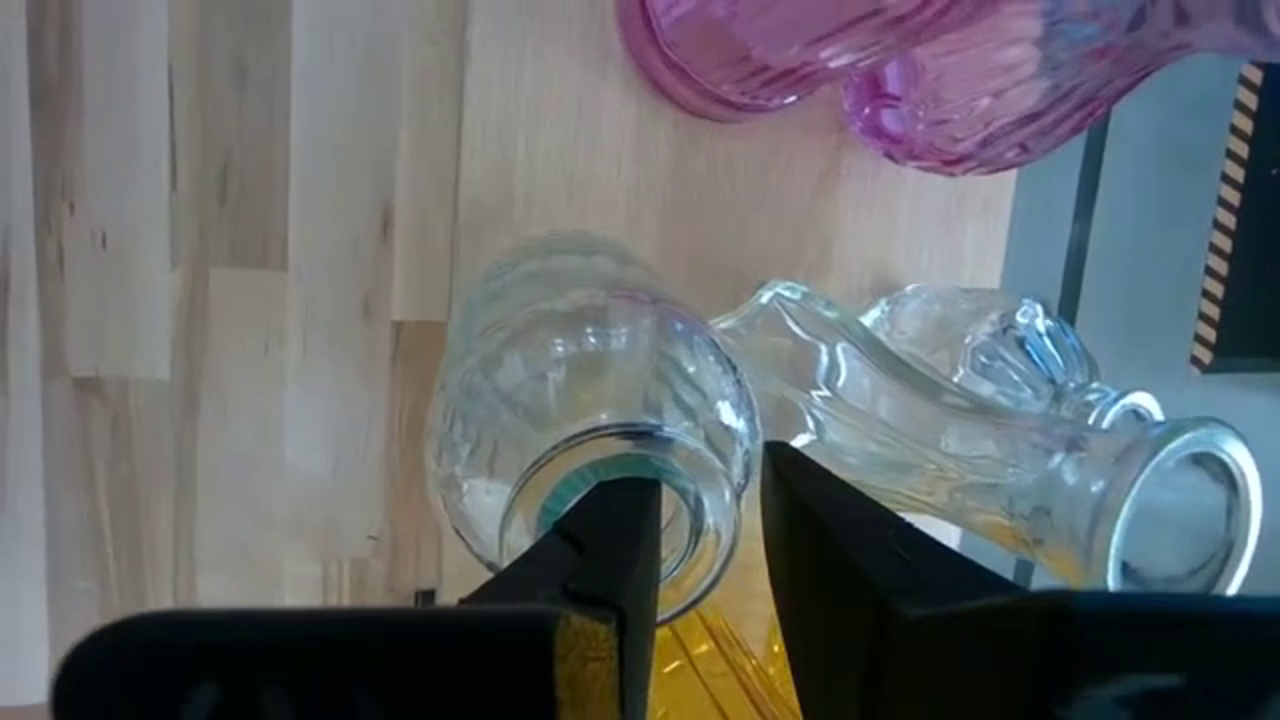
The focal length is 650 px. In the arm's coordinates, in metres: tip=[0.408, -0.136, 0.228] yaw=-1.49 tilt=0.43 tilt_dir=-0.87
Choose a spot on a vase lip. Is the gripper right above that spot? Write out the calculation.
Vase lip: at (1189, 439)
Going straight down, the gripper lands at: (511, 346)
Offset right in the picture ≈ 0.058 m
Offset up in the picture ≈ 0.009 m (measured in the arm's xy plane; from this camera angle, the point appears below the landing spot)
Picture right, in the arm's axes = (cos(yaw), sin(yaw)) = (cos(-1.49), sin(-1.49)) = (0.081, -0.997)
Picture up, in the arm's axes = (-sin(yaw), cos(yaw)) = (0.997, 0.081)
Move = offset right × picture right + offset up × picture up = 0.058 × (0.081, -0.997) + 0.009 × (0.997, 0.081) = (0.014, -0.057) m
New position = tip + move = (0.408, -0.136) + (0.014, -0.057) = (0.422, -0.193) m
Distance to move = √(0.014² + (-0.057)²) = 0.059 m
Lined up (within 0.02 m)? 0.059 ≥ 0.02, so no
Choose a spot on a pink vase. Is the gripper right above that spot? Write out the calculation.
Pink vase: at (981, 99)
Going straight down, the gripper lands at: (511, 346)
Offset right in the picture ≈ 0.088 m
Offset up in the picture ≈ 0.077 m
Picture right, in the arm's axes = (cos(yaw), sin(yaw)) = (cos(-1.49), sin(-1.49)) = (0.081, -0.997)
Picture up, in the arm's axes = (-sin(yaw), cos(yaw)) = (0.997, 0.081)
Move = offset right × picture right + offset up × picture up = 0.088 × (0.081, -0.997) + 0.077 × (0.997, 0.081) = (0.084, -0.081) m
New position = tip + move = (0.408, -0.136) + (0.084, -0.081) = (0.492, -0.217) m
Distance to move = √(0.084² + (-0.081)²) = 0.117 m
Lined up (within 0.02 m)? 0.117 ≥ 0.02, so no
